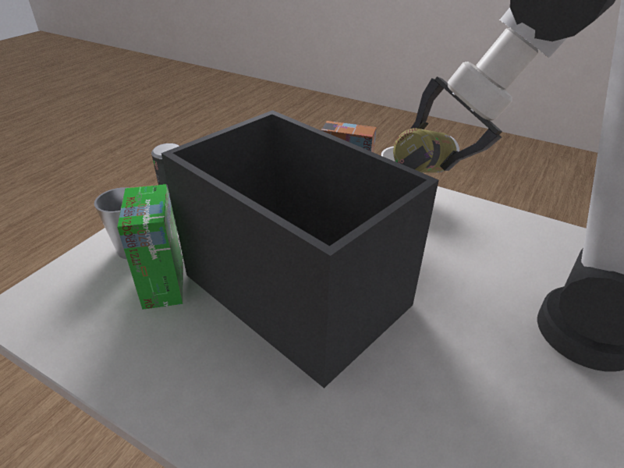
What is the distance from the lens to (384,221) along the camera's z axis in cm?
50.8

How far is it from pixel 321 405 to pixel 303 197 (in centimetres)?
33.0

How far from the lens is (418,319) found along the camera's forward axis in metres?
0.680

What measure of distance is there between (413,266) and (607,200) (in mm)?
238

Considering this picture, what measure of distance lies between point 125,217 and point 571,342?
1.999 ft

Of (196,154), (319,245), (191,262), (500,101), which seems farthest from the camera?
(191,262)

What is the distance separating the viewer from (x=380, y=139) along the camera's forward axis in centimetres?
285.9

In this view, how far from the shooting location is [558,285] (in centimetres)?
74.1

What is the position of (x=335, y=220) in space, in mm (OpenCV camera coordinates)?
(37, -21, 725)

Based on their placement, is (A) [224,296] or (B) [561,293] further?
(A) [224,296]

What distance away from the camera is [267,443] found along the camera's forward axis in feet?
1.736

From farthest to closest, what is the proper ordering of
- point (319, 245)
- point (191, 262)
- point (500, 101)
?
point (191, 262) > point (500, 101) > point (319, 245)

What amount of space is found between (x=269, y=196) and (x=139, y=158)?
2072 mm

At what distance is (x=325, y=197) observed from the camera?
717 mm

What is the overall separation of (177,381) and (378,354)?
26.6cm

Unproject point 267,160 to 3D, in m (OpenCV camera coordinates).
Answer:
(-0.072, -0.120, 0.756)

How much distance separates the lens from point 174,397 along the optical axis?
0.574m

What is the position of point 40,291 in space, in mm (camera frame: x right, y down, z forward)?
(-420, 88, 716)

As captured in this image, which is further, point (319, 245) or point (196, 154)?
point (196, 154)

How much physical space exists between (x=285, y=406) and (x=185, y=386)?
0.431 feet

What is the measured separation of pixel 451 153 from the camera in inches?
25.35

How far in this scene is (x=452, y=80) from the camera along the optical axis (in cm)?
61.7
